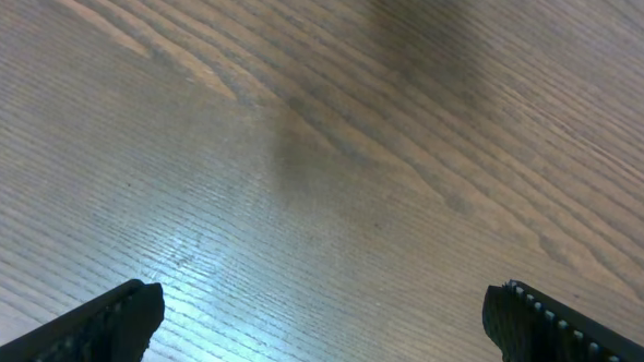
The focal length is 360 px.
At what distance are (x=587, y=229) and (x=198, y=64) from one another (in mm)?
307

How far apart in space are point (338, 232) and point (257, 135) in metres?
0.086

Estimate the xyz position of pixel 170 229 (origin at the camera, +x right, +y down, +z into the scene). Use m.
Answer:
(-0.098, 0.032, 0.232)

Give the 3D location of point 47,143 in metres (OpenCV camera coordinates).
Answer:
(-0.172, -0.024, 0.223)

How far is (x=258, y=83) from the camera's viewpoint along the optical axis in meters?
0.236

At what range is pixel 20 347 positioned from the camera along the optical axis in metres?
0.059

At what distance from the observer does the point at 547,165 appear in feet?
0.856

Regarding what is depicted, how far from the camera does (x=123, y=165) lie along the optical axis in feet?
0.748

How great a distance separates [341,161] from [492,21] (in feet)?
0.502

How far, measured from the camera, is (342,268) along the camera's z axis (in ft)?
0.803

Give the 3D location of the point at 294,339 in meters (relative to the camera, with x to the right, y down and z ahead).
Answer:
(-0.019, 0.108, 0.242)

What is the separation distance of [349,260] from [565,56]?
0.730ft

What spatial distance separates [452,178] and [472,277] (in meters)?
0.074

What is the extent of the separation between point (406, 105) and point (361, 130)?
0.037 m

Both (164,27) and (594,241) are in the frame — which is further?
(594,241)

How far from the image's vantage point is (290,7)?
9.38 inches

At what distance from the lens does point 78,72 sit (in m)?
0.224

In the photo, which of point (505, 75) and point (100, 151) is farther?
point (505, 75)

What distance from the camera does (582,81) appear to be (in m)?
0.263

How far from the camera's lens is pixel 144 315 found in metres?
0.091
